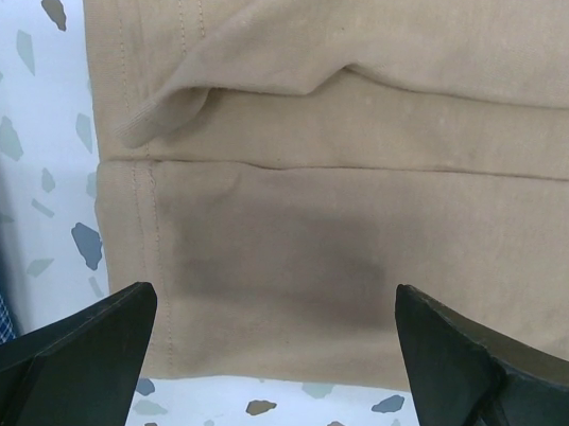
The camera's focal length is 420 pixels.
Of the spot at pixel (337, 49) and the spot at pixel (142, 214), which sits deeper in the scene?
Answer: The spot at pixel (142, 214)
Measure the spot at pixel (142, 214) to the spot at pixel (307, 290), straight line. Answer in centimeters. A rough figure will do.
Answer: ~8 cm
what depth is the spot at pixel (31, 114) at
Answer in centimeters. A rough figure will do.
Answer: ~17 cm
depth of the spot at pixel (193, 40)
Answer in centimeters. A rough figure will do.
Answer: ~15 cm
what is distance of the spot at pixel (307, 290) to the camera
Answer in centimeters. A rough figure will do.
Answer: ~18 cm
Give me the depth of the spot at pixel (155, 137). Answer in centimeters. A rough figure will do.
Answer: ~16 cm
